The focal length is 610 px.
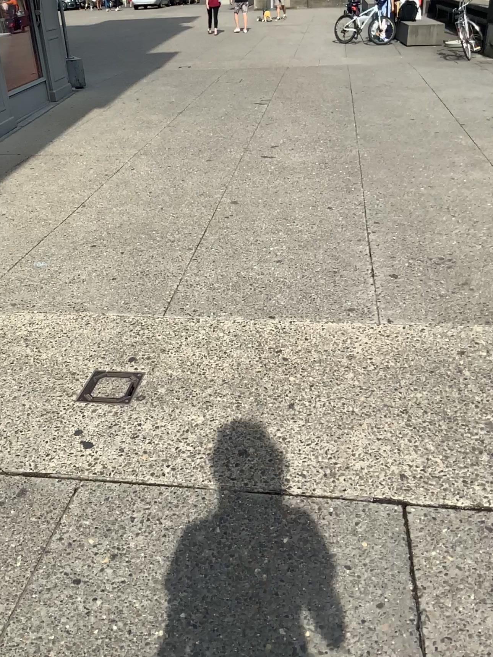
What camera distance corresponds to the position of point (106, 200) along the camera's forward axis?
16.2ft

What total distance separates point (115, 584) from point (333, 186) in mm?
3778

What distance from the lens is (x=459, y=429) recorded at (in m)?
2.37

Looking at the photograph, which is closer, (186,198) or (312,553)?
(312,553)

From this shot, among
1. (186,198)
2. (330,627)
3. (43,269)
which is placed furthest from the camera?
(186,198)

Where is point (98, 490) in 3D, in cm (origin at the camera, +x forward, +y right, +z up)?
(214, -52, -57)

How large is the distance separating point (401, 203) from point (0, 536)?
11.8 ft

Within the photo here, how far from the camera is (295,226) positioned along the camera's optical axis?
4.25 m

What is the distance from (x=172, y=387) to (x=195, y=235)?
5.71 ft

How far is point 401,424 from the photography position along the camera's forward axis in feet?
7.97

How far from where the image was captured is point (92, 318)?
3.29m

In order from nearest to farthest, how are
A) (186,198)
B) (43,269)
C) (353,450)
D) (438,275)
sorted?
(353,450)
(438,275)
(43,269)
(186,198)

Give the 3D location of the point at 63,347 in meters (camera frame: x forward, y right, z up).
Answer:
(3.05, -0.92, -0.09)

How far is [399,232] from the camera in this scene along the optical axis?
13.5 feet

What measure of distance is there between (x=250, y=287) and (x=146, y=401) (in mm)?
1141

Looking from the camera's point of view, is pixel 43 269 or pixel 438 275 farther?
pixel 43 269

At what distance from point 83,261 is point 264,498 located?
7.80 ft

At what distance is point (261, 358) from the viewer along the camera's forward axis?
2903 mm

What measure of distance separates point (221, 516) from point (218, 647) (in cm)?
46

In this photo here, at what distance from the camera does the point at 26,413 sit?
2.57m

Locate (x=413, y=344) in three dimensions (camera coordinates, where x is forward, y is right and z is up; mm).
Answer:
(2938, 798, -74)

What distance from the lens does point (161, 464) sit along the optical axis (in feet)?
7.42

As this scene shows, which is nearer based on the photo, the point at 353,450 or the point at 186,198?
the point at 353,450
